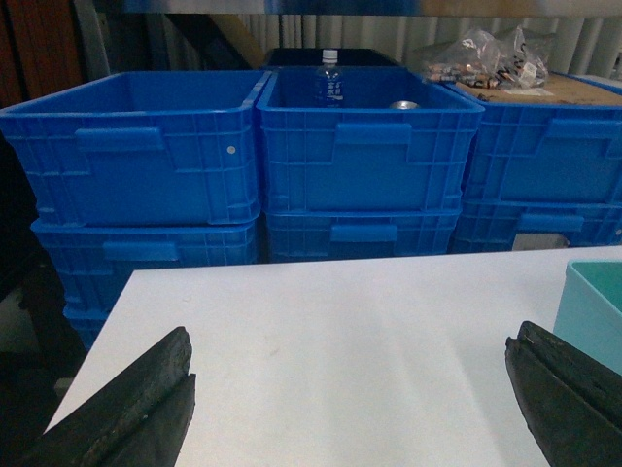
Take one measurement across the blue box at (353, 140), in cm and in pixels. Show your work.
Real size ≈ 29.2 cm
Edges: (265, 141), (471, 139)
Apparent size = √((471 - 265)² + (141 - 139)²) = 206 px
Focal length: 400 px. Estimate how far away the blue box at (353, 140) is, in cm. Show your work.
Depth = focal length × real size / apparent size = 400 × 29.2 / 206 = 56.7 cm
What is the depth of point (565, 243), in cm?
68.7
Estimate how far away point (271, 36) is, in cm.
178.2
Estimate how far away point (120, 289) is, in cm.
60.2
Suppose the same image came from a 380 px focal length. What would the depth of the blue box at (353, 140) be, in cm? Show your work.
Depth = focal length × real size / apparent size = 380 × 29.2 / 206 = 53.9 cm
